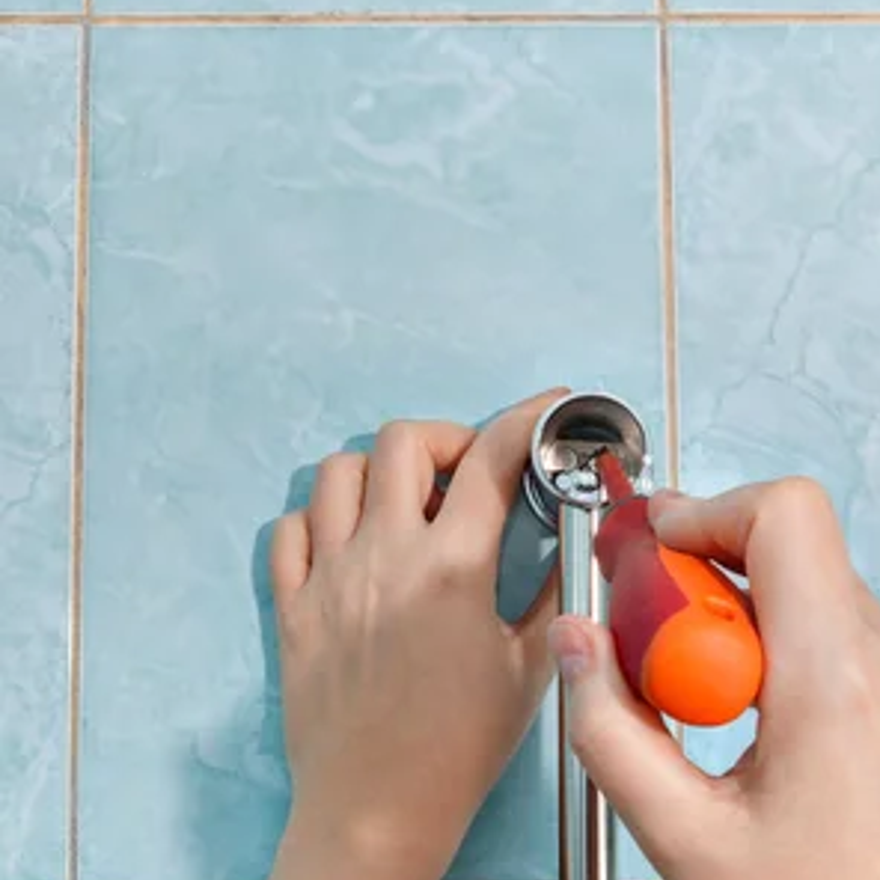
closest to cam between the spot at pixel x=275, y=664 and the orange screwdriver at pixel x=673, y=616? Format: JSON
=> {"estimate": "orange screwdriver at pixel x=673, y=616"}
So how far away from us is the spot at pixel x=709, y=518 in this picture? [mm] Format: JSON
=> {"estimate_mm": 815}
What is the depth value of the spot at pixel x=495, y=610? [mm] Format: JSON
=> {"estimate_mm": 956}
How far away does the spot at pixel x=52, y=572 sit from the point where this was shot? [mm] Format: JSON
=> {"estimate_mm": 977}
